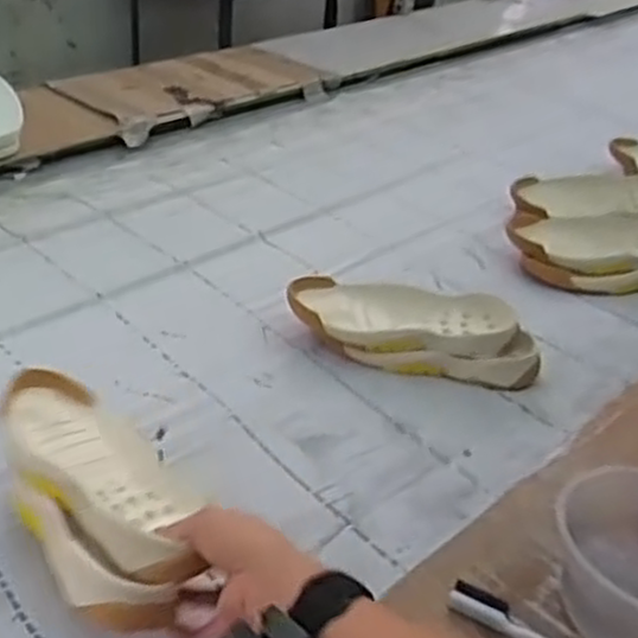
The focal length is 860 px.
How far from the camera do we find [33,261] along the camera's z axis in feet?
3.327

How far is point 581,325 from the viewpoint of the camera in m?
1.085

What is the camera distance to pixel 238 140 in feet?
4.887

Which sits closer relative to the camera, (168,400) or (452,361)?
(168,400)

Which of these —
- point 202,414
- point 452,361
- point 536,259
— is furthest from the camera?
point 536,259

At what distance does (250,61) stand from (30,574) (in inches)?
50.42

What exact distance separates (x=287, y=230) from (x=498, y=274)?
0.282 meters

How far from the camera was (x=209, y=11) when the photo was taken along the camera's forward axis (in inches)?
101.31

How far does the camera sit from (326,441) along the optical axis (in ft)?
2.607

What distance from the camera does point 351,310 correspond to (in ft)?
3.067

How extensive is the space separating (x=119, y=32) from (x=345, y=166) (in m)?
1.627

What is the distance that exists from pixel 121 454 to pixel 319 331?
0.321 meters

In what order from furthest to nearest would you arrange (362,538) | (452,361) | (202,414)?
(452,361) > (202,414) > (362,538)

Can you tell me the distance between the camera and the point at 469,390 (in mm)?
902

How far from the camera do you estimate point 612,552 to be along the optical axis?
65.7cm

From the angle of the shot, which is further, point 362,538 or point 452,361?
point 452,361

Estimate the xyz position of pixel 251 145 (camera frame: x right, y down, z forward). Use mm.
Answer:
(-116, -301, 1479)

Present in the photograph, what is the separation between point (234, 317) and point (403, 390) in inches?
8.40

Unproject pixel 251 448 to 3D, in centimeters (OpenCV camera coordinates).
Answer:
(-6.1, 11.7, 78.2)

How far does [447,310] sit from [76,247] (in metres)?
0.464

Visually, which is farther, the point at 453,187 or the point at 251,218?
the point at 453,187

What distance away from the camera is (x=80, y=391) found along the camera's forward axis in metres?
0.695

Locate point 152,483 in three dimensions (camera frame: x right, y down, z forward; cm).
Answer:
(-12.1, 11.9, 62.5)
